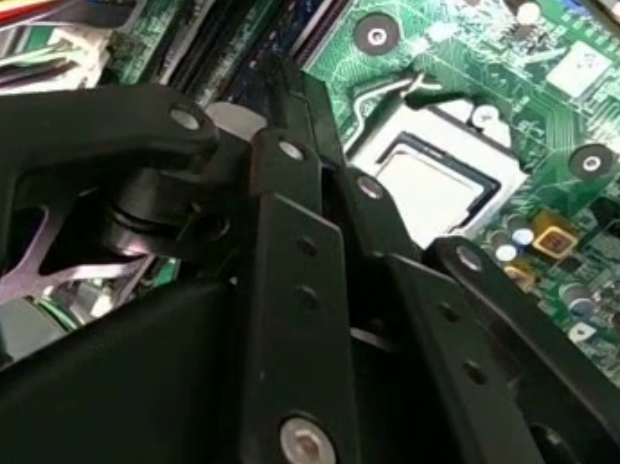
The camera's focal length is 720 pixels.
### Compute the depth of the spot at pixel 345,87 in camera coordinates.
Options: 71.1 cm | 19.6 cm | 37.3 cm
19.6 cm

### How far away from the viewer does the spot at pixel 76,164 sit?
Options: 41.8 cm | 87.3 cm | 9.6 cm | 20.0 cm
9.6 cm

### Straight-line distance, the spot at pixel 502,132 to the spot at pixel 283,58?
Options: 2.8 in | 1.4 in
2.8 in

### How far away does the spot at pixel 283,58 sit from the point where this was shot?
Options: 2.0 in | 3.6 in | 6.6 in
6.6 in

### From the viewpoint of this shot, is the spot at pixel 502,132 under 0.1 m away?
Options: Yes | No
No

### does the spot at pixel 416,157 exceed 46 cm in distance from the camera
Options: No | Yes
No

